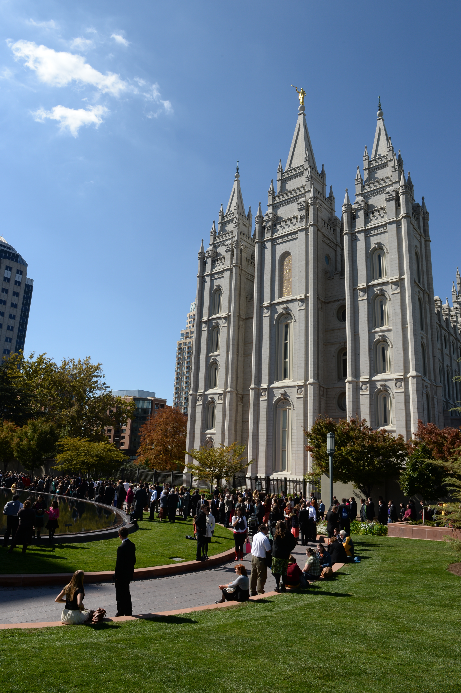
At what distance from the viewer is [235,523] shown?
13.3 meters

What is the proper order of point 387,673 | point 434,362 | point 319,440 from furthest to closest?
point 434,362 > point 319,440 > point 387,673

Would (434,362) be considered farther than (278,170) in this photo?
No

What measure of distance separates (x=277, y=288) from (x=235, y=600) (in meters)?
38.3

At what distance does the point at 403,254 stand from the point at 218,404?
22628mm

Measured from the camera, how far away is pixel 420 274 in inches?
1578

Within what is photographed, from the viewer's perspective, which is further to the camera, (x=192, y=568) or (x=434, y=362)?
(x=434, y=362)

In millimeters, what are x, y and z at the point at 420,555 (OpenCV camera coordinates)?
(5569, 6124, 13672)

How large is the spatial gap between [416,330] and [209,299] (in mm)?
24121

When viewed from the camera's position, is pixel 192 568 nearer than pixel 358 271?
Yes

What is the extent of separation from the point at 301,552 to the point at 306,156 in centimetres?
4217

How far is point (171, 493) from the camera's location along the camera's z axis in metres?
20.4

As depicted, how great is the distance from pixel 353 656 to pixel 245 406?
4225cm

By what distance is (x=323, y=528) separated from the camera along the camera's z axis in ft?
62.5

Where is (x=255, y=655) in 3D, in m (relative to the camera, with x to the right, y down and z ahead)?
(0.31, 3.84, 5.82)

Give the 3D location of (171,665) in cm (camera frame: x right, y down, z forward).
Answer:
(-68, 367, 539)

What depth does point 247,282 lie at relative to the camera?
52125 mm

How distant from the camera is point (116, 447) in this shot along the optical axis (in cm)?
4194

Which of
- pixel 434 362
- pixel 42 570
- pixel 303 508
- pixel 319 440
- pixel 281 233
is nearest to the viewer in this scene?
pixel 42 570

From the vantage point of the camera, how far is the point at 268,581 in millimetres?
11594

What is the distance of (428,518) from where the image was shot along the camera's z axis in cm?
2138

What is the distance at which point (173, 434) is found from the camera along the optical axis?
2234 inches

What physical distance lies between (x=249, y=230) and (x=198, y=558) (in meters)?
46.5
